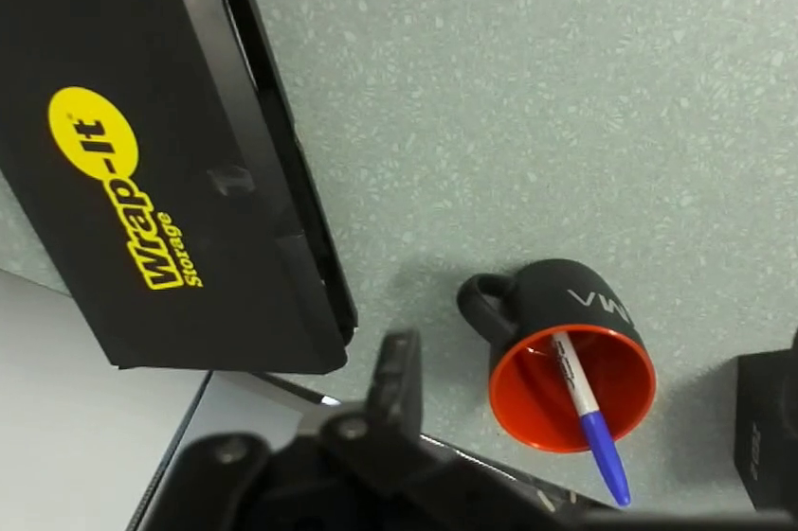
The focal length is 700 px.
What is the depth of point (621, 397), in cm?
40.3
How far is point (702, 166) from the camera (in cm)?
39.9
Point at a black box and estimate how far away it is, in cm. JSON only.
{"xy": [91, 24], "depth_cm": 30.8}
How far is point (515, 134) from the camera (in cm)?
39.0
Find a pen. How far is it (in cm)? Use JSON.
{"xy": [597, 433], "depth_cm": 38.1}
